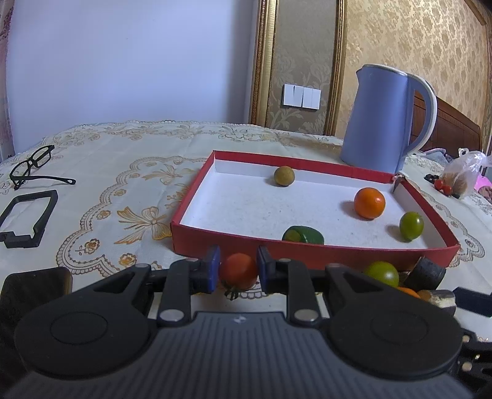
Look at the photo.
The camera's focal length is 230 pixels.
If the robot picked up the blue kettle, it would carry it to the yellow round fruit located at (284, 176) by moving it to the left in the frame.
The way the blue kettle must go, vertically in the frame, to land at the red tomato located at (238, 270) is down.
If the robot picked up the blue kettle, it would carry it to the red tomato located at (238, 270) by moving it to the left in the frame.
